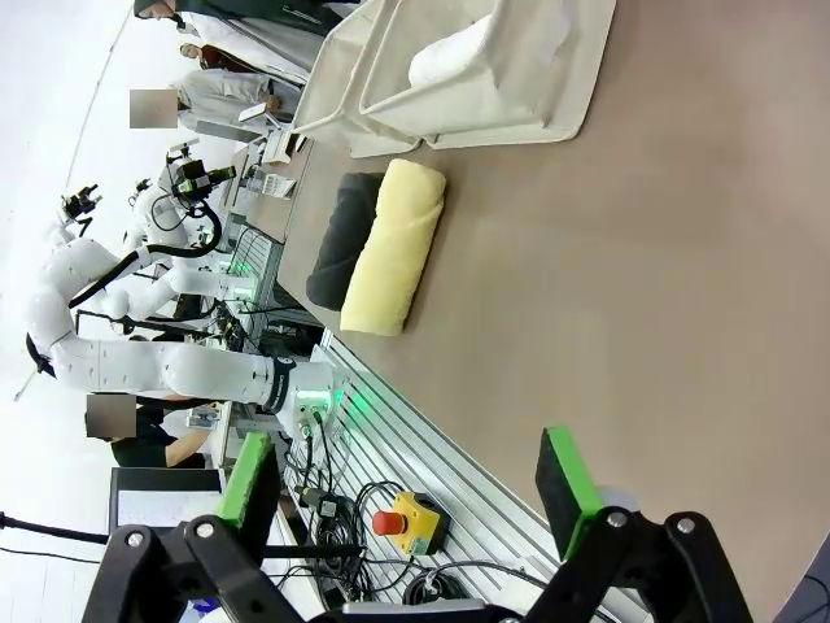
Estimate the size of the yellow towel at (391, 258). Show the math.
True size ≈ 20.8 cm
Endpoints: (368, 332), (421, 167)
Size in the image = √((421 - 368)² + (332 - 167)²) = 173 px
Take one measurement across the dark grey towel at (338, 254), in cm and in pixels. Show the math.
True size ≈ 20.7 cm
Endpoints: (321, 306), (366, 175)
Size in the image = √((366 - 321)² + (306 - 175)²) = 139 px
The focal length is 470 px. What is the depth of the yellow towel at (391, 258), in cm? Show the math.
Distance = focal length × true size / size in the image = 470 × 20.8 / 173 = 56.5 cm
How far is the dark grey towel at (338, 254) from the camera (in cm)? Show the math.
Distance = focal length × true size / size in the image = 470 × 20.7 / 139 = 70.0 cm
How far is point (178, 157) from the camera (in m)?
0.926
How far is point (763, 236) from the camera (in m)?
0.246
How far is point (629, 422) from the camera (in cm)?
31.2
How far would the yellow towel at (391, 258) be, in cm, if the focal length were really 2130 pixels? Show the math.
Distance = focal length × true size / size in the image = 2130 × 20.8 / 173 = 256.1 cm
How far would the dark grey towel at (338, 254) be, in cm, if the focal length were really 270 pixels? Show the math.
Distance = focal length × true size / size in the image = 270 × 20.7 / 139 = 40.2 cm
